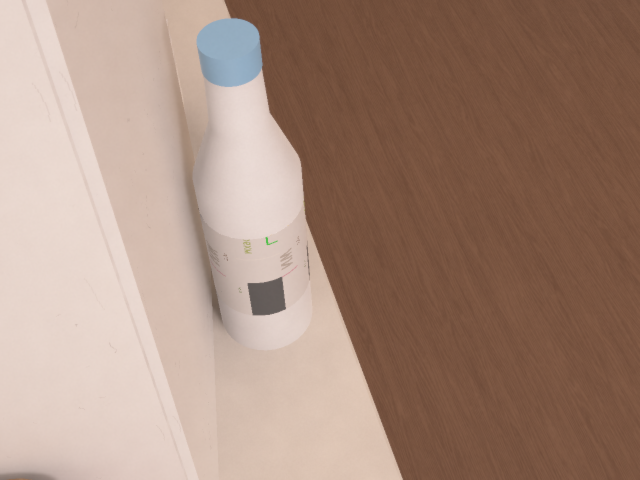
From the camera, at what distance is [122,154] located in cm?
34.2

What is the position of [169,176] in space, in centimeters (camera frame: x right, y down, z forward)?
(-7.4, -3.1, 47.8)

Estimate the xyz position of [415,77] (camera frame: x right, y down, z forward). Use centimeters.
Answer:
(18.3, -31.1, 186.3)

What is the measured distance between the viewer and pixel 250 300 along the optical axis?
0.581 metres

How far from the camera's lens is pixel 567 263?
5.175 ft

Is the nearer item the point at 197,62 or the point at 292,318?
the point at 292,318

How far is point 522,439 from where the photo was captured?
138.9 cm

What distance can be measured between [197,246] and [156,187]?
0.164 m

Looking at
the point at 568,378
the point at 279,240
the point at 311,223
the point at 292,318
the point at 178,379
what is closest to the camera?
the point at 178,379

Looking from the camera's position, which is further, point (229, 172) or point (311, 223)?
point (311, 223)

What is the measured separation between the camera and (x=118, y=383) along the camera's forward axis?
38.8 centimetres

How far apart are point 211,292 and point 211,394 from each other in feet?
0.305

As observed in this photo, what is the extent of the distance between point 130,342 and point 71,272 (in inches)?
1.88

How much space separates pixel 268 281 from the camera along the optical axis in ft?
1.861

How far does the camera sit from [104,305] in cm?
34.6

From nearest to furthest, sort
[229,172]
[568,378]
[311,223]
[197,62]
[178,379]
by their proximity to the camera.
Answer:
[178,379] < [229,172] < [197,62] < [568,378] < [311,223]

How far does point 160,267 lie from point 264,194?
114 mm

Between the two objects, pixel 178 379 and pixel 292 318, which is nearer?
pixel 178 379

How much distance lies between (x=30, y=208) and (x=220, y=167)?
0.684 feet

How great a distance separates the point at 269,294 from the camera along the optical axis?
22.73 inches

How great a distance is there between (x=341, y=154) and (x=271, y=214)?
4.042ft

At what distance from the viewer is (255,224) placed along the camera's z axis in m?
0.525

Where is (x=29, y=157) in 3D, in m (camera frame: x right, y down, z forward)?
(-0.085, -0.024, 0.285)
